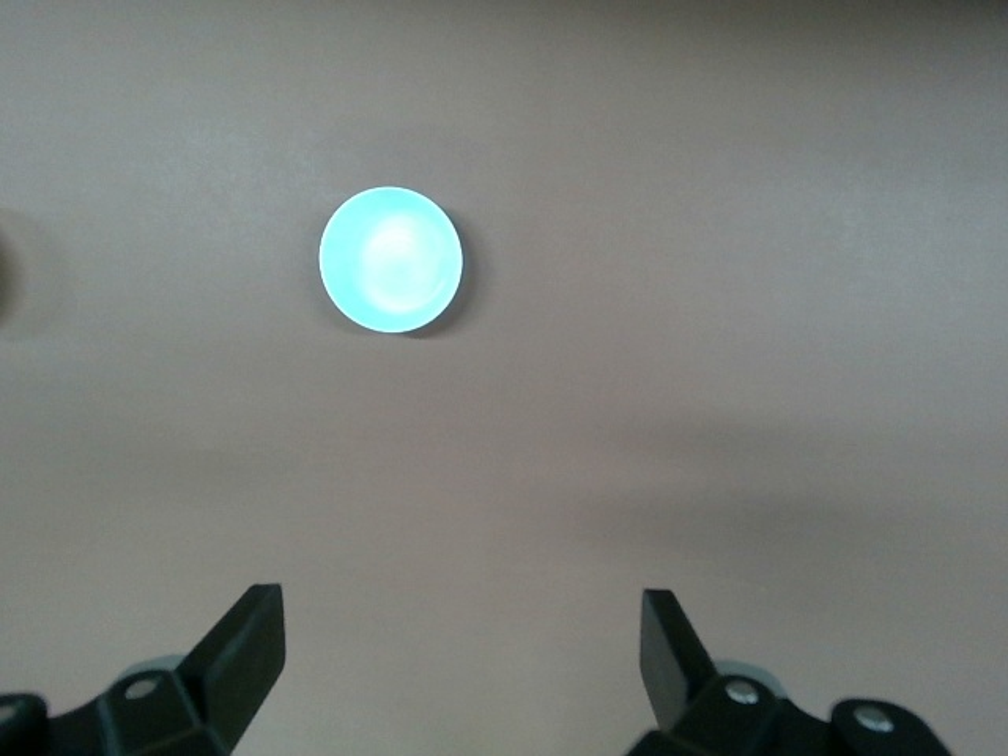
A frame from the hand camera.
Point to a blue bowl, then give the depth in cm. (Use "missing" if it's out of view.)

(391, 260), 54.1cm

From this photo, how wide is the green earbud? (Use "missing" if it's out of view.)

missing

